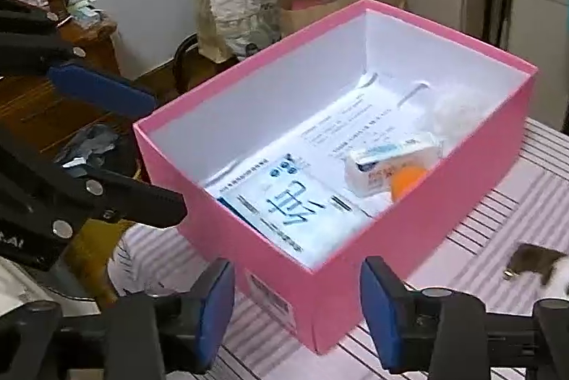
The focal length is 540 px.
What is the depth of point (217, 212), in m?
0.36
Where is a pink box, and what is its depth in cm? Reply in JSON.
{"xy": [200, 136], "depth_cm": 48.0}
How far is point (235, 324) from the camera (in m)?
0.41
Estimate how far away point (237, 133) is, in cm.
51.2
